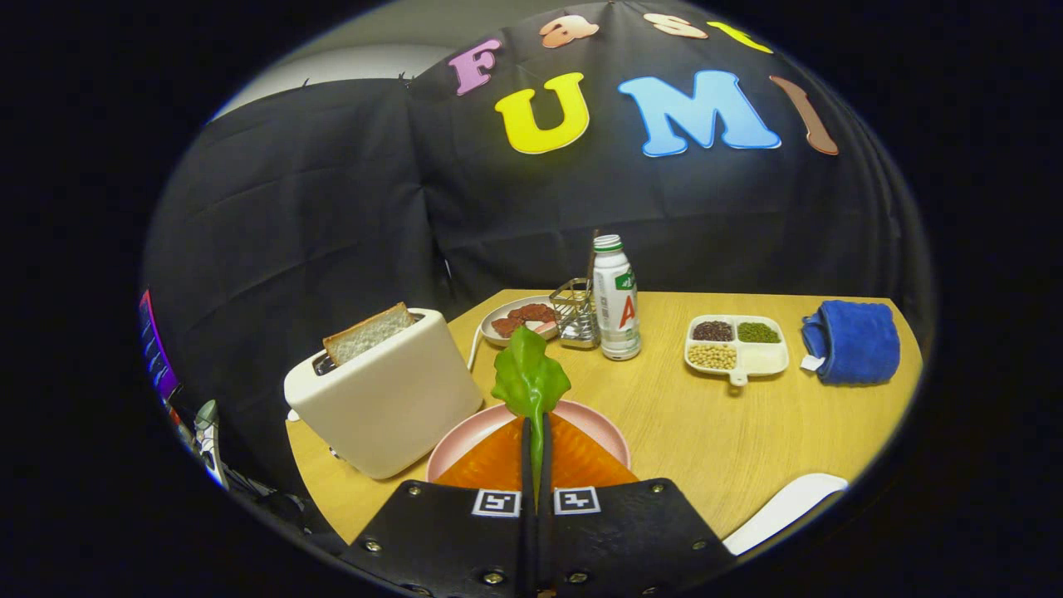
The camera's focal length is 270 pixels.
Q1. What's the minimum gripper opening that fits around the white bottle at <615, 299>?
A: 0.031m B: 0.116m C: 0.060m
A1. C

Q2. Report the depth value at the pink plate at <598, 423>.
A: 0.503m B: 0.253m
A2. B

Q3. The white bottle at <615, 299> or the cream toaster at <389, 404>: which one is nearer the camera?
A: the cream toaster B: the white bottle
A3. A

